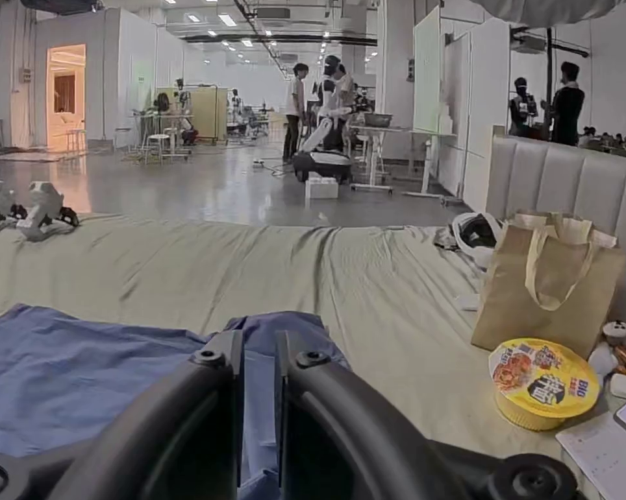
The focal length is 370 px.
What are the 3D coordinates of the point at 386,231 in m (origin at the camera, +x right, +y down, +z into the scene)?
(0.255, -0.060, 1.267)

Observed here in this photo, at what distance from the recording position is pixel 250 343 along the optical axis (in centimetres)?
59.9

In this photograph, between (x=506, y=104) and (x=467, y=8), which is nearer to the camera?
(x=506, y=104)

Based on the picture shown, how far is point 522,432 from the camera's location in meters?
0.44

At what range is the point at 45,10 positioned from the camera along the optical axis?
4.88 m

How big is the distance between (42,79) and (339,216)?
23.251 feet

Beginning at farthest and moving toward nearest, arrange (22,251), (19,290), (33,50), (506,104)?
(33,50) → (506,104) → (22,251) → (19,290)

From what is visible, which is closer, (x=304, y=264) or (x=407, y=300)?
(x=407, y=300)

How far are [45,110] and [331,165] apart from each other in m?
6.24

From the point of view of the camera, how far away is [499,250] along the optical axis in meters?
0.56

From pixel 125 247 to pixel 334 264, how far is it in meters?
0.59

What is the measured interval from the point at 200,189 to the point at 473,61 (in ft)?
10.57

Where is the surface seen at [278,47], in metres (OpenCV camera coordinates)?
(-0.621, -4.181, 6.824)

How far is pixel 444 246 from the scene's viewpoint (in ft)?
3.66

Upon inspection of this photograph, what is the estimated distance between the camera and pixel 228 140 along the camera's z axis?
7.11m

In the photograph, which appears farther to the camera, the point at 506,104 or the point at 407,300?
the point at 506,104

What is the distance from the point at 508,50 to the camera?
7.504ft

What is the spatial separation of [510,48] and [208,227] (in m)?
2.56

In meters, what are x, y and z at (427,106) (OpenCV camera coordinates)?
(1.399, -1.632, 4.032)

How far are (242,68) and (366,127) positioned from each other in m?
4.16

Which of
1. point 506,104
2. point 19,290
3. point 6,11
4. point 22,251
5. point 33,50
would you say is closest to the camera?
point 19,290

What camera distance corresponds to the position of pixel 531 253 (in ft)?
1.64

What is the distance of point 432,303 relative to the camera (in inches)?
31.18
